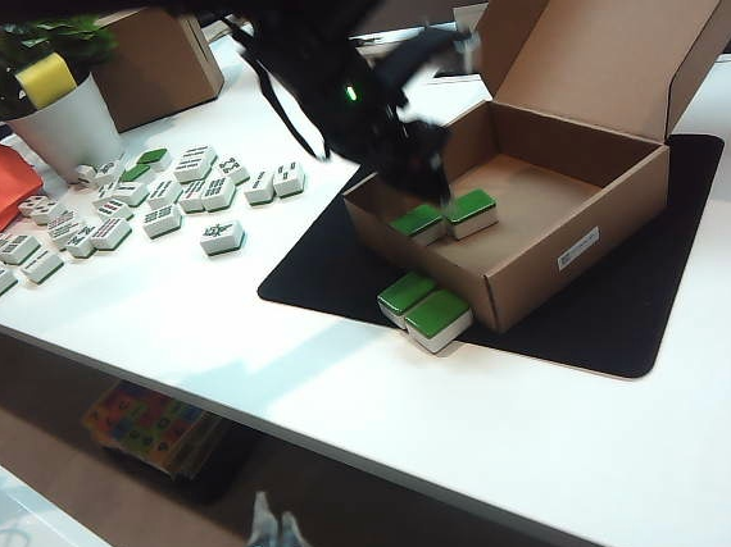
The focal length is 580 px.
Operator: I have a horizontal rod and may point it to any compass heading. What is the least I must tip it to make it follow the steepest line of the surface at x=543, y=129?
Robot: 88°.
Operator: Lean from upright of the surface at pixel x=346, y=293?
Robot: 90°.
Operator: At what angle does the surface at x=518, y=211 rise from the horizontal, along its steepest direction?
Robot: 0°.
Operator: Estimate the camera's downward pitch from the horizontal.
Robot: 38°.
